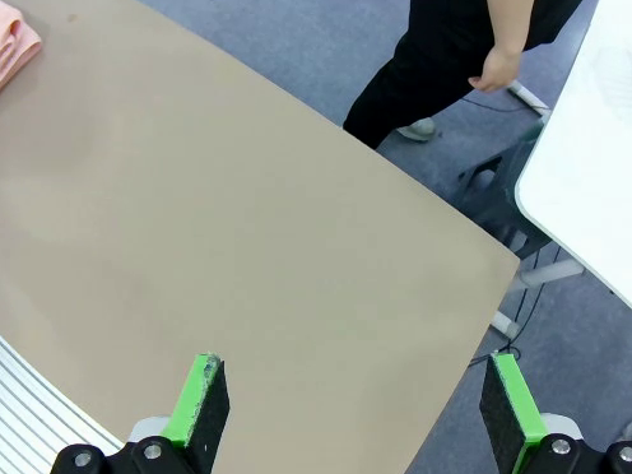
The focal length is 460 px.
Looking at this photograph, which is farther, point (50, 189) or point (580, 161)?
point (580, 161)

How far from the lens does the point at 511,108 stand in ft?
6.216

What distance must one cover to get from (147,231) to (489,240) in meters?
0.556

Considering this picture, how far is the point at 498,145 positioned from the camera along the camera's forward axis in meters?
1.836

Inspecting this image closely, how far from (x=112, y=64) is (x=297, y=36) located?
122.9 centimetres

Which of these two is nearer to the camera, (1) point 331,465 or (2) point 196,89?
(1) point 331,465

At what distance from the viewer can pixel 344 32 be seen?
1833 millimetres

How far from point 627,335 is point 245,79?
75.80 inches

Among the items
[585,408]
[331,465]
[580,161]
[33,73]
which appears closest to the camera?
[331,465]

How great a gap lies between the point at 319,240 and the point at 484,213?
84.1 centimetres

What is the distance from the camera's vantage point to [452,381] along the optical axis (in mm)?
677

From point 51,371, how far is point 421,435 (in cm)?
57.2

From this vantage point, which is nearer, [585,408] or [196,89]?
[196,89]

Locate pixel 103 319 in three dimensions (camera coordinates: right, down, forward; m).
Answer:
(-0.314, 0.119, 0.625)

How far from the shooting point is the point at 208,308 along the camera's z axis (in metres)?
0.652

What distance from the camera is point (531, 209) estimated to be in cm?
77.6

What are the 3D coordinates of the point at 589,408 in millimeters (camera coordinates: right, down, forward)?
(1141, 719, 1600)

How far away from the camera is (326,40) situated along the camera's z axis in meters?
1.809

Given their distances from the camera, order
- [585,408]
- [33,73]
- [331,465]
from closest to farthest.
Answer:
[331,465] → [33,73] → [585,408]

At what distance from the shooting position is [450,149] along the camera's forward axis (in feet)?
5.866

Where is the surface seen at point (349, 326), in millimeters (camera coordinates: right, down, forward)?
(50, 134, 676)

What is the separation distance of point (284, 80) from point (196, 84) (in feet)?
3.493

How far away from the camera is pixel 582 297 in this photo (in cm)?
170.8
